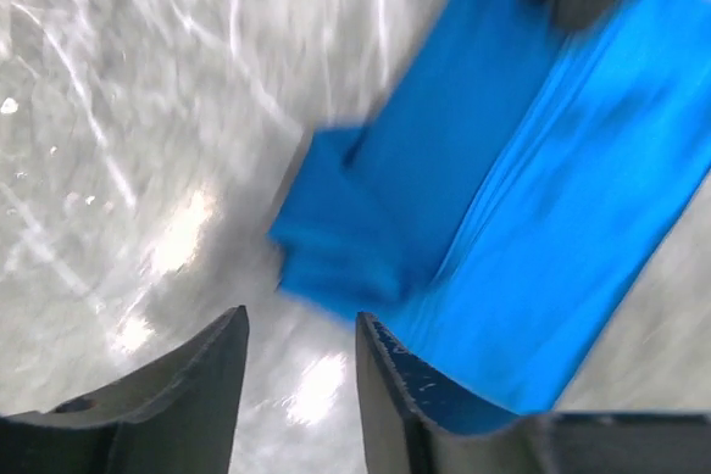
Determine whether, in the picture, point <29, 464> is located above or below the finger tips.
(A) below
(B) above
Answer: A
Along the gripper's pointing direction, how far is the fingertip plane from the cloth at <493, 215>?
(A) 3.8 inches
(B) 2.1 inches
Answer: A
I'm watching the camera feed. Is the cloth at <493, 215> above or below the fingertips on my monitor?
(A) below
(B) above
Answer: B
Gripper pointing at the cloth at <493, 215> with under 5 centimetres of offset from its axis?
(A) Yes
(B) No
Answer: B
